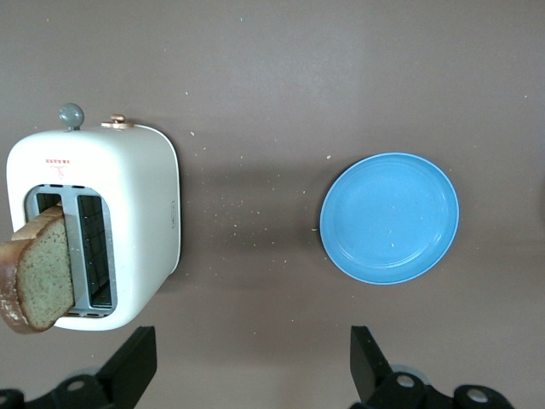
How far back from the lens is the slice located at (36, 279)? ~305 millimeters
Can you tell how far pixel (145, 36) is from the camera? ~435 millimeters
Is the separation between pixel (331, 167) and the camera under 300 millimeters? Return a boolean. false
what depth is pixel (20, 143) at ~320 millimeters
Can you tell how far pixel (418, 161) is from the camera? ~454 millimeters
